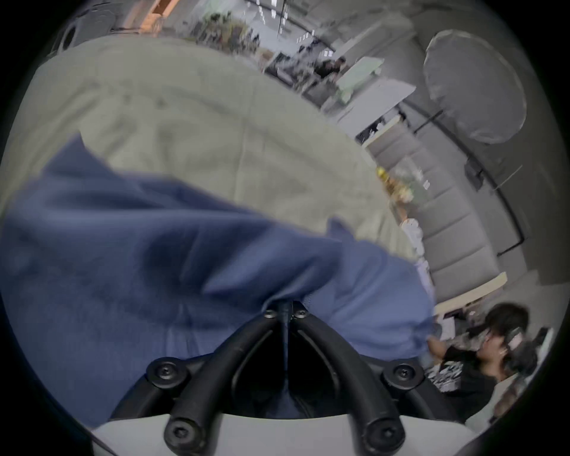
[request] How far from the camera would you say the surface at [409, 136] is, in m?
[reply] 0.745 m.
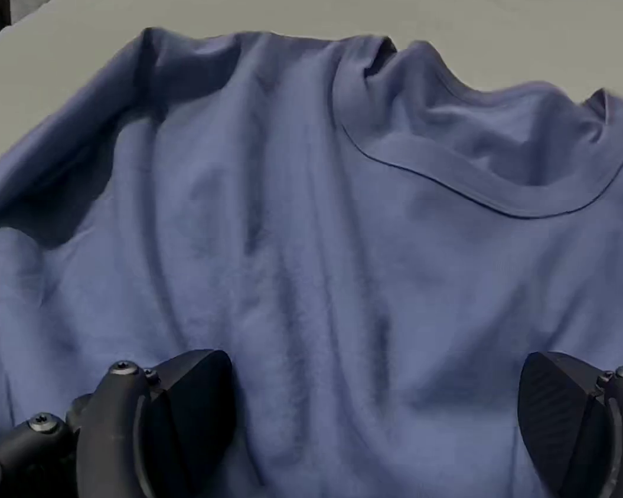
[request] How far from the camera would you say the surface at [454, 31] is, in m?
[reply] 0.191 m.
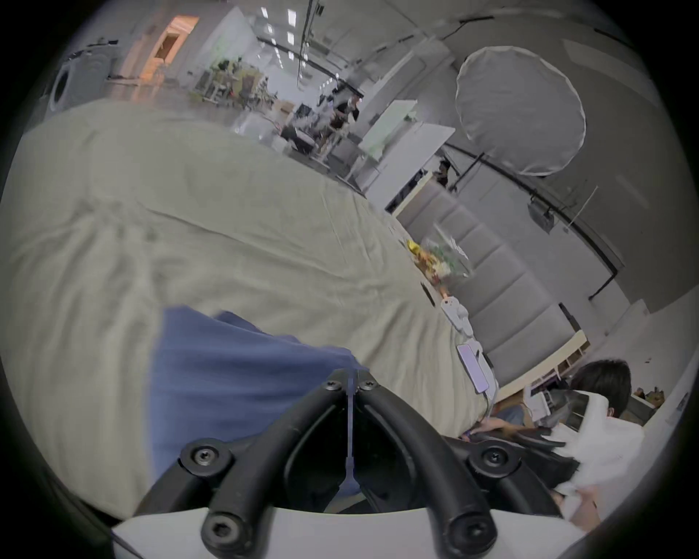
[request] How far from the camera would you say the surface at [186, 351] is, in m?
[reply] 0.135 m.
